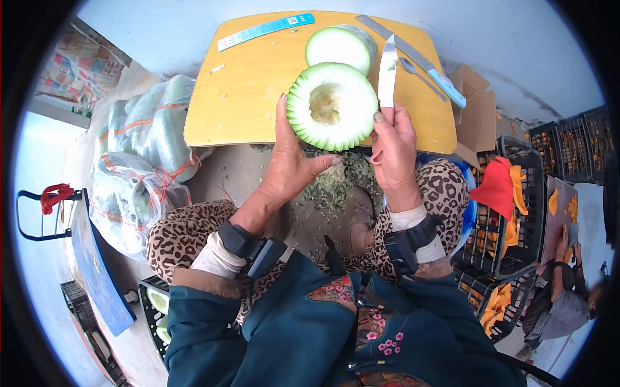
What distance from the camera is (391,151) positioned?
228 millimetres

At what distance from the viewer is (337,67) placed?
0.722 feet

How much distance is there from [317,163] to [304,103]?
85 millimetres

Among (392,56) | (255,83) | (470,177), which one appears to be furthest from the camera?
(470,177)

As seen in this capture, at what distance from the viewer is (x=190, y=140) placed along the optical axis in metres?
0.340

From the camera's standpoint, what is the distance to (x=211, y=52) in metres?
0.338

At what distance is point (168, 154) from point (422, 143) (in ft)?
2.075

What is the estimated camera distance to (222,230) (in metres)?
0.244

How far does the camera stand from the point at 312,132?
0.249 m

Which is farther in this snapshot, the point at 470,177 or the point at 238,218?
the point at 470,177

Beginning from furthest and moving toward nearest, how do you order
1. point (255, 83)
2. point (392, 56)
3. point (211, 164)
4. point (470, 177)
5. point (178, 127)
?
point (211, 164) → point (470, 177) → point (178, 127) → point (255, 83) → point (392, 56)

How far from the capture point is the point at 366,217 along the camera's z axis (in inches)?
23.00

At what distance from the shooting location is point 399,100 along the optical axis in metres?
0.352

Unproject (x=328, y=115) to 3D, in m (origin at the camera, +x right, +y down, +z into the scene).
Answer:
(0.018, -0.137, 0.301)

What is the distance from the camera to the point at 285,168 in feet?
0.838

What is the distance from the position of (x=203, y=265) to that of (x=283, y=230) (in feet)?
1.357

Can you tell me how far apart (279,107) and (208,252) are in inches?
8.49

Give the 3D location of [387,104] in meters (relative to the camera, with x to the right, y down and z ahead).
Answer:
(0.098, -0.134, 0.243)

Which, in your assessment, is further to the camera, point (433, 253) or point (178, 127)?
point (178, 127)

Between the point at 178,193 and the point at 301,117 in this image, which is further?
the point at 178,193

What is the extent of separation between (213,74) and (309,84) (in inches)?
11.29

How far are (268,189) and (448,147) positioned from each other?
372 millimetres

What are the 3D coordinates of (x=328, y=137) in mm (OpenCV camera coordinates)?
(15, -82, 254)
